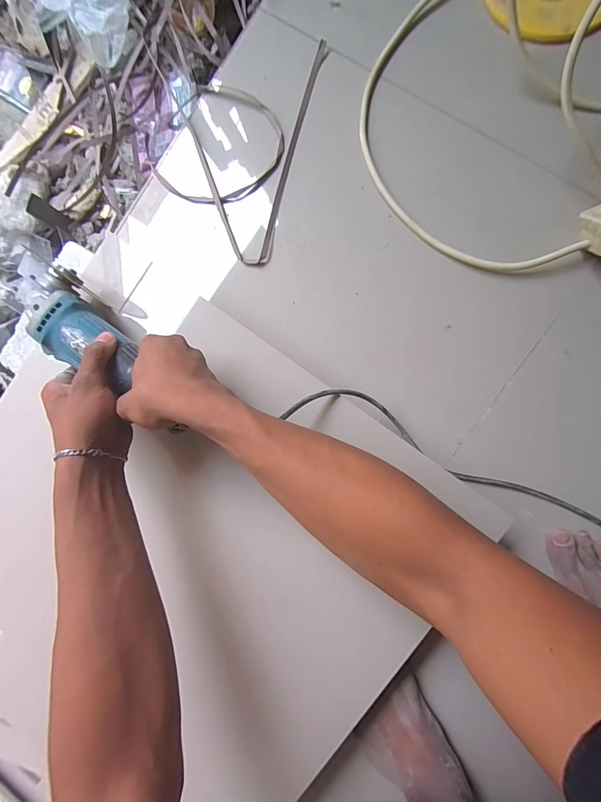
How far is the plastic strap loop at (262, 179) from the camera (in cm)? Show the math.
Edge pixels: (321, 38), (257, 268)
Physical size ~ 34.8 cm
Apparent size = sqrt((321 - 257)**2 + (268 - 38)**2) = 239 px
Focal length ~ 350 px
Distance = focal length * physical size / apparent size = 350 * 34.8 / 239 = 51.0 cm
